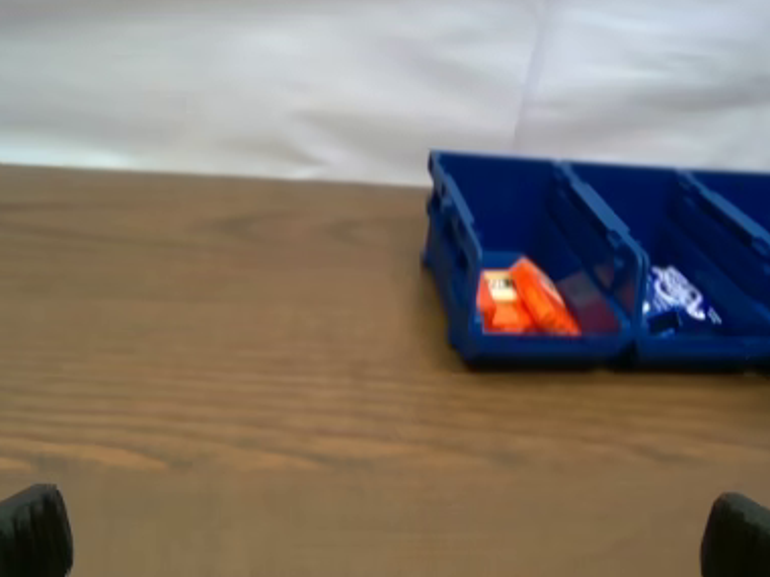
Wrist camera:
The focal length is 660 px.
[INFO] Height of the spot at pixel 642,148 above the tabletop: 2 inches.
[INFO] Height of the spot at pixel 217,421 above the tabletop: 0 inches.
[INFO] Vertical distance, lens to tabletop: 10 inches.
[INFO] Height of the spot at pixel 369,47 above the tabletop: 5 inches.
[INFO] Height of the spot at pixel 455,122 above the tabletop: 3 inches.
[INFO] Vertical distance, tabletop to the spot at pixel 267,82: 4 inches.
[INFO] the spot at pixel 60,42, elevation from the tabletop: 4 inches.
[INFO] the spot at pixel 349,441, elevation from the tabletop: 0 inches.
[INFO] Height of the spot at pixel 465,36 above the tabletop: 6 inches.
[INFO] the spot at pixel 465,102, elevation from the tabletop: 3 inches.
